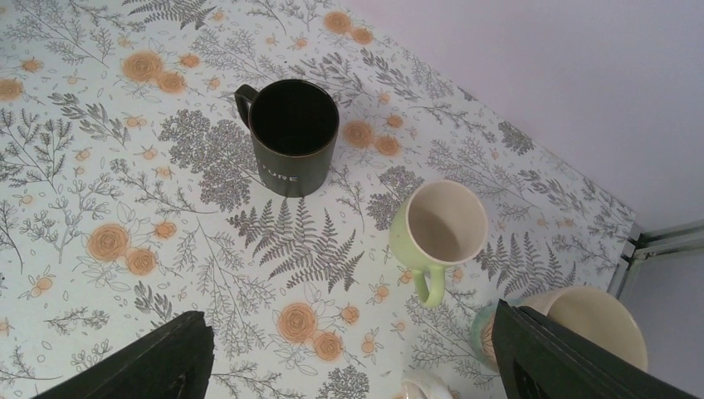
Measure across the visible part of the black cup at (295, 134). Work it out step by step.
True size: about 12.4 cm
Endpoints: (278, 82), (314, 190)
Apparent size = sqrt((314 - 278)^2 + (190 - 82)^2) = 114 px
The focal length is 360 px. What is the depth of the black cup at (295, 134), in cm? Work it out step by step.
Depth = focal length * true size / apparent size = 360 * 12.4 / 114 = 39.2 cm
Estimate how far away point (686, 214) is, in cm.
44.7
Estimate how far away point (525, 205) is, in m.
0.47
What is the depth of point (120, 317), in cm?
35.1
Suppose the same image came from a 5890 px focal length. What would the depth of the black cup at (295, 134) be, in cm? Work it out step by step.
Depth = focal length * true size / apparent size = 5890 * 12.4 / 114 = 640.7 cm
